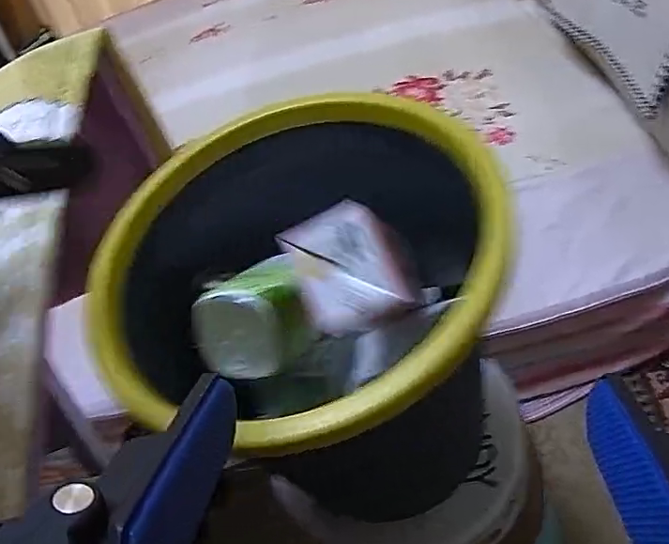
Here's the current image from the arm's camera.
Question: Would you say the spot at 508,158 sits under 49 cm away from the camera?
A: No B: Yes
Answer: A

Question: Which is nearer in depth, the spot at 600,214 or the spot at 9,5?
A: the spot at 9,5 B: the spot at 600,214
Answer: B

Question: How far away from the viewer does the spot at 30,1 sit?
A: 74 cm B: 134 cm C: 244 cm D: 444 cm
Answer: C

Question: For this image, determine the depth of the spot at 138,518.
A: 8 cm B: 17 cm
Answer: A

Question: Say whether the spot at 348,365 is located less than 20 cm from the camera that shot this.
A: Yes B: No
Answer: B

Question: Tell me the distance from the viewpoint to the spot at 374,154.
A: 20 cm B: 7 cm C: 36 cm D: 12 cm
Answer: C

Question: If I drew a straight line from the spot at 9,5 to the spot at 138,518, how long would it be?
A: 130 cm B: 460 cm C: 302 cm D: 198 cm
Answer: C

